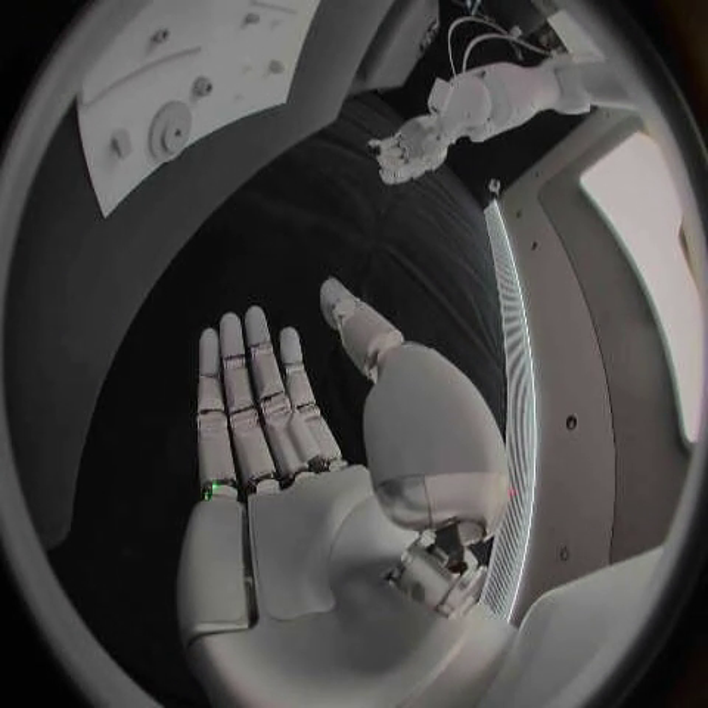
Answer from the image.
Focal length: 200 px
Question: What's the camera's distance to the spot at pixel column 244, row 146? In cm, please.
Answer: around 26.9 centimeters

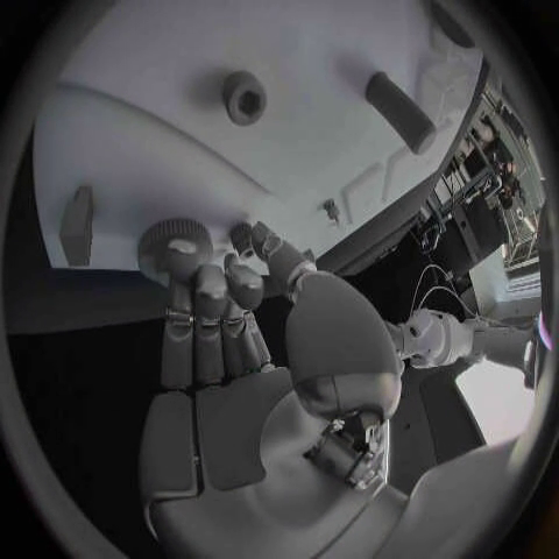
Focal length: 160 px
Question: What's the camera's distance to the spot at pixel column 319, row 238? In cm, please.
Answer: around 24.4 centimeters

